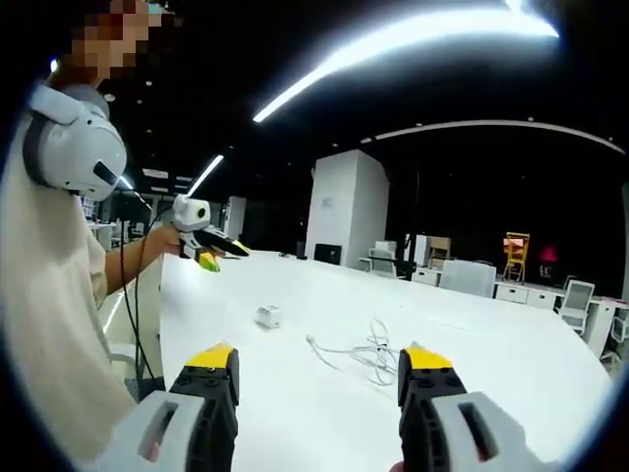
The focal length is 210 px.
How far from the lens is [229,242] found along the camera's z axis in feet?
1.41

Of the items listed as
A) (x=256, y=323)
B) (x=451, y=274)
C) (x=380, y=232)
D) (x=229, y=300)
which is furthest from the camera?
(x=380, y=232)

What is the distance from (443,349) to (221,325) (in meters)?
0.40

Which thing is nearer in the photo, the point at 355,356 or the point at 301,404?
the point at 301,404

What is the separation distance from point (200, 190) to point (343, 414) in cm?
603.9

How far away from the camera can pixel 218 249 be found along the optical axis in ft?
1.46

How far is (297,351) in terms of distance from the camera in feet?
0.92

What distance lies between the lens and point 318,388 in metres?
0.20

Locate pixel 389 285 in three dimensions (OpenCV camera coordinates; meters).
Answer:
(0.344, 0.170, 0.929)

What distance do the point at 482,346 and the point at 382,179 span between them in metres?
3.69

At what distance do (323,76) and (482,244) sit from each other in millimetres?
3265

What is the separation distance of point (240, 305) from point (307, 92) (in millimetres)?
2607

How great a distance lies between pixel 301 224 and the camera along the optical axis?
4.14 meters

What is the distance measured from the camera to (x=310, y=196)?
4.06m

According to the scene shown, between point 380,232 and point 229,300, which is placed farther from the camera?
point 380,232

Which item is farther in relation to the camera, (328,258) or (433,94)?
(328,258)

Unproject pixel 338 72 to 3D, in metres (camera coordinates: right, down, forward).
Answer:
(0.235, -1.912, 1.624)

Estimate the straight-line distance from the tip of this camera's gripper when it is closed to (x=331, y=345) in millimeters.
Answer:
212

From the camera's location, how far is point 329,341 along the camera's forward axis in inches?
12.93

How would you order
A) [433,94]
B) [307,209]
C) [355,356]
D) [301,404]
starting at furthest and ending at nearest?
[307,209], [433,94], [355,356], [301,404]

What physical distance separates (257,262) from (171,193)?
18.196 ft

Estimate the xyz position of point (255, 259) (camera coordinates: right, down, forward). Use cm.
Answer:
(-40.0, 6.2, 130.7)

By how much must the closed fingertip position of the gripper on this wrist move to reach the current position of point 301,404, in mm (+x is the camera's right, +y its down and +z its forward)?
(-27, 101, 40)

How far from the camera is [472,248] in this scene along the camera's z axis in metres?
2.72

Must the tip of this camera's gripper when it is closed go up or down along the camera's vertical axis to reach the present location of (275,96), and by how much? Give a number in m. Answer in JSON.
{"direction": "up", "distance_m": 1.831}

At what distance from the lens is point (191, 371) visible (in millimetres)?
70

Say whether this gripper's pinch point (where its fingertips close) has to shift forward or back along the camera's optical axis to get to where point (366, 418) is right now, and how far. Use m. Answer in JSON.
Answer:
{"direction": "forward", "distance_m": 0.022}
